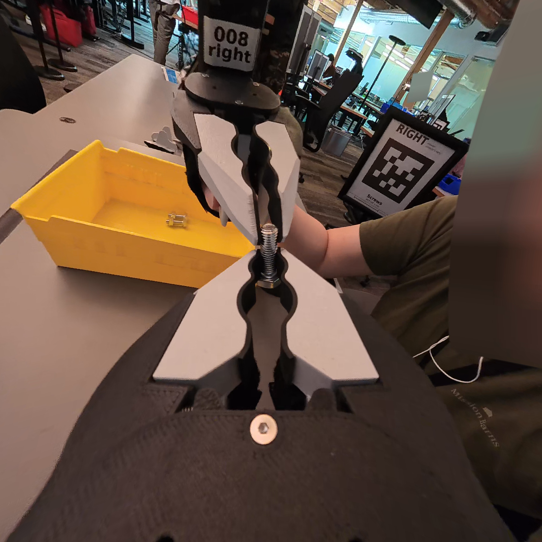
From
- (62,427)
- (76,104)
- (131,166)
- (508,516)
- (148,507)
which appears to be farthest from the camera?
(76,104)

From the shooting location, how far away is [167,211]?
1.551ft

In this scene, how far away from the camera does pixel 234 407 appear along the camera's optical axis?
0.927ft

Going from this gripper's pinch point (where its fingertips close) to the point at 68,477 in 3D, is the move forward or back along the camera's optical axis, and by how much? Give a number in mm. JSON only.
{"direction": "back", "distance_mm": 106}

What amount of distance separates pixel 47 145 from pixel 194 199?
0.344m

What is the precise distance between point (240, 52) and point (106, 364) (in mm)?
335

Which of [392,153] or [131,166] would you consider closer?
[131,166]

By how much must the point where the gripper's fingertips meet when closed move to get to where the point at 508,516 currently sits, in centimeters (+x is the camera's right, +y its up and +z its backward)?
(29.7, -32.0, -13.1)

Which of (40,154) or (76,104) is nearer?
(40,154)

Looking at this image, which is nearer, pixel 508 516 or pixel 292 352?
pixel 292 352

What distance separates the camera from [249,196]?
12.1 centimetres

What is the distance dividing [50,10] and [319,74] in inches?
122.55

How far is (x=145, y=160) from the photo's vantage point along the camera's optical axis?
0.406m

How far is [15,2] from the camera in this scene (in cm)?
276.1

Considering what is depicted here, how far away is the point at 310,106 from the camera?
1910mm

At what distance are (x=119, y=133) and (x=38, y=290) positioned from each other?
0.615 meters

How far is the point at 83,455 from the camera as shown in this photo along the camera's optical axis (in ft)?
0.163

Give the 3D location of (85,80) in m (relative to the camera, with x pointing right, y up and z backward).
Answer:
(-2.017, 2.079, -2.475)

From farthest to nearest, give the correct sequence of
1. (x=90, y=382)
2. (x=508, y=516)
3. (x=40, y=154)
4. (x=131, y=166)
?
1. (x=40, y=154)
2. (x=131, y=166)
3. (x=508, y=516)
4. (x=90, y=382)

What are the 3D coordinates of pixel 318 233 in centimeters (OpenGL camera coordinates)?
(9.1, 7.2, -43.5)

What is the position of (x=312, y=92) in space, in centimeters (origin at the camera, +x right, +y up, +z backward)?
(69.8, 303.8, -386.3)

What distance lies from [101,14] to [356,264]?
255.11 inches

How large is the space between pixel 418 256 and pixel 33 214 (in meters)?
0.527

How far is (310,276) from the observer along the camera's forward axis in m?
0.106

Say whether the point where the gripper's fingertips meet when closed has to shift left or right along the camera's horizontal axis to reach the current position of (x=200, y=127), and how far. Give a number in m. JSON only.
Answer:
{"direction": "left", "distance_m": 0.044}

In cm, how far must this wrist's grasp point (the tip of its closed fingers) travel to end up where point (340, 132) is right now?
457.8

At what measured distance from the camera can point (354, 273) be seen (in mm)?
449
